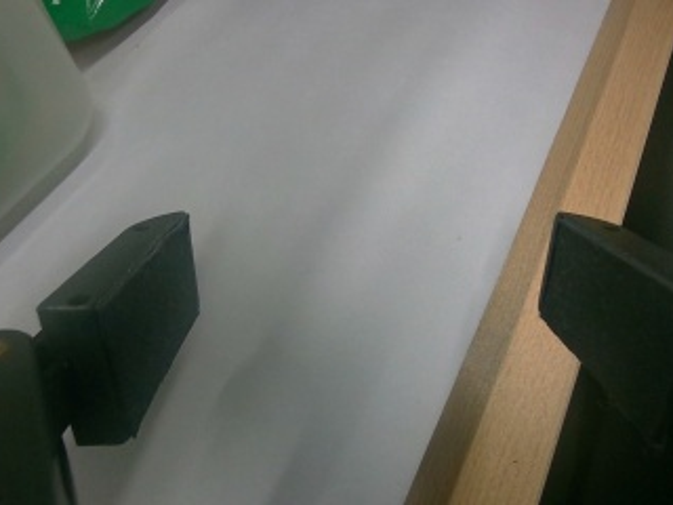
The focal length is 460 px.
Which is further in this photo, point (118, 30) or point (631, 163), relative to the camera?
point (118, 30)

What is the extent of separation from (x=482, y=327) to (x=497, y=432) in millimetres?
26

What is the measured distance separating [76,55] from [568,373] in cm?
20.4

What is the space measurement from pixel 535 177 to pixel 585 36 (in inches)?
2.80

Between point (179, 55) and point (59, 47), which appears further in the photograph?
point (179, 55)

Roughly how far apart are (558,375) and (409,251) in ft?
0.165

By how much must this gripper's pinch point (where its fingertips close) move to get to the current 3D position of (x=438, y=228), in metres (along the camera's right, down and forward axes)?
(0.024, -0.002, 0.023)

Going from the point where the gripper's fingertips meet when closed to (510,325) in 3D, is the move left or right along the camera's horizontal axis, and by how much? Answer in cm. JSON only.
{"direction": "right", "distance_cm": 4.1}

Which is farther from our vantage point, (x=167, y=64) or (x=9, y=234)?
(x=167, y=64)

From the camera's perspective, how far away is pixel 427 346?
11.3cm

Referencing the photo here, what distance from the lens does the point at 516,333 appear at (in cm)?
12.0

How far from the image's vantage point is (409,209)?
134 millimetres

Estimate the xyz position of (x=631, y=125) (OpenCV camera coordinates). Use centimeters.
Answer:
(11.0, -4.7, 16.8)

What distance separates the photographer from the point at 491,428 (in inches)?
4.30

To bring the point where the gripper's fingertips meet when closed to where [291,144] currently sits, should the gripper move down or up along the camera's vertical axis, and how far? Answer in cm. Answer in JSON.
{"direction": "up", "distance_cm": 3.1}

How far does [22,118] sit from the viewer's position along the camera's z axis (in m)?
0.129

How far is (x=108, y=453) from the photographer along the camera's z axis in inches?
4.16

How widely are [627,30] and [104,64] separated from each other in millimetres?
214

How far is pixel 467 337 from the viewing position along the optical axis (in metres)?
0.114

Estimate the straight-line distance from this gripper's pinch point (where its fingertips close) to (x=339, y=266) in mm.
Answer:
21

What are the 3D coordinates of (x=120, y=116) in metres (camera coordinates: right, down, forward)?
(-0.075, -0.047, 0.159)

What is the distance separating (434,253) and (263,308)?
0.160 feet

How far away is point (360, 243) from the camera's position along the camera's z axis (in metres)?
0.129

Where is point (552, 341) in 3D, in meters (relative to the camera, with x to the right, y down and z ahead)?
(0.058, 0.024, 0.121)

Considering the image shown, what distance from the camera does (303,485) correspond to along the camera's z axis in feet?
0.329

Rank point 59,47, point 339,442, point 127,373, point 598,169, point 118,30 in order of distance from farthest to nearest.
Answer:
point 118,30 > point 598,169 > point 59,47 > point 339,442 > point 127,373

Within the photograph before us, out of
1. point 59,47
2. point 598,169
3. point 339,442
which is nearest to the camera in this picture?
point 339,442
